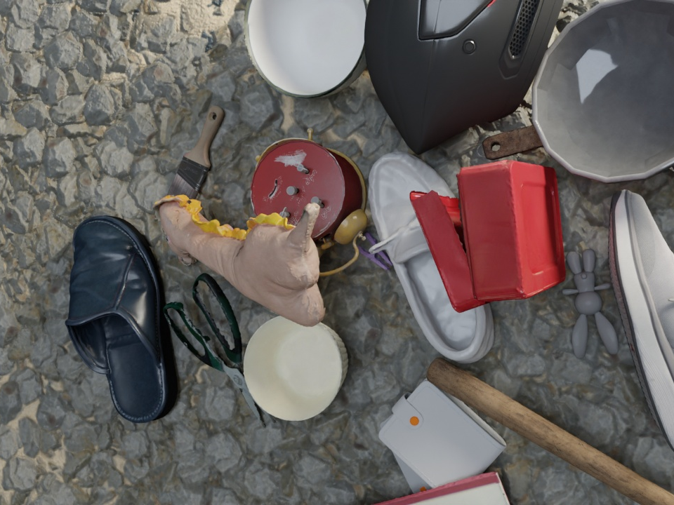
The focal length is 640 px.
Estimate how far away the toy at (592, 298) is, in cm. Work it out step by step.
Edges: (568, 252), (583, 357)
Real size parallel to the image plane ≈ 11.0 cm
Size in the image = sqrt((583 - 568)^2 + (357 - 252)^2) = 106 px
Distance = focal length * real size / size in the image = 640 * 11.0 / 106 = 66.4 cm
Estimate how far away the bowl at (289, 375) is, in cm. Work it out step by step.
Edges: (243, 367), (348, 367)
Real size parallel to the image plane ≈ 11.7 cm
Size in the image = 348 - 243 = 105 px
Distance = focal length * real size / size in the image = 640 * 11.7 / 105 = 71.3 cm
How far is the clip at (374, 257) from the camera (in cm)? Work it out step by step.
Edges: (360, 234), (388, 270)
Real size parallel to the image plane ≈ 5.2 cm
Size in the image = sqrt((388 - 360)^2 + (270 - 234)^2) = 46 px
Distance = focal length * real size / size in the image = 640 * 5.2 / 46 = 72.3 cm
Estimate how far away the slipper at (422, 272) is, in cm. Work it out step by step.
Edges: (390, 152), (459, 363)
Real size parallel to the image plane ≈ 24.0 cm
Size in the image = sqrt((459 - 390)^2 + (363 - 152)^2) = 222 px
Distance = focal length * real size / size in the image = 640 * 24.0 / 222 = 69.2 cm
